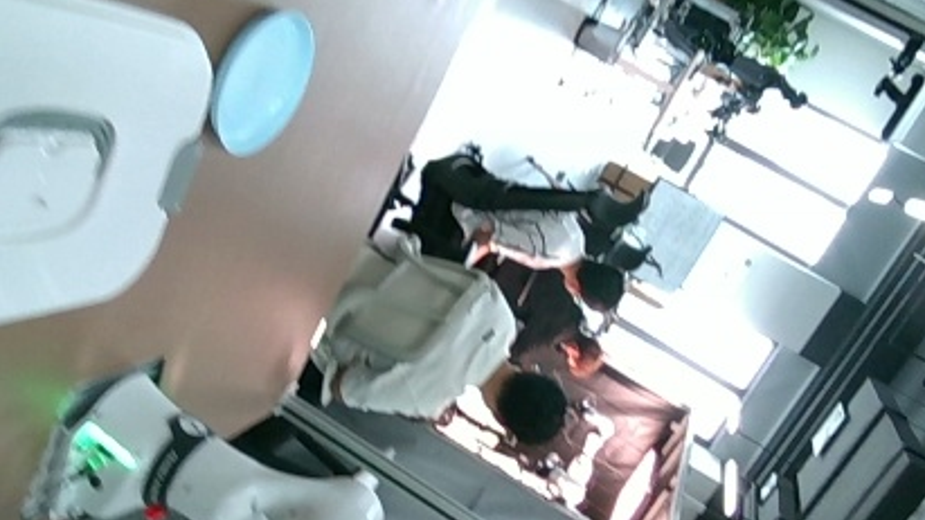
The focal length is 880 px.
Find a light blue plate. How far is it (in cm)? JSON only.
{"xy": [264, 73], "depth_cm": 103.9}
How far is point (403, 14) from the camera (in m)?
1.335
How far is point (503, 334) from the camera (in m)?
2.357
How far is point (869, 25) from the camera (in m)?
1.355
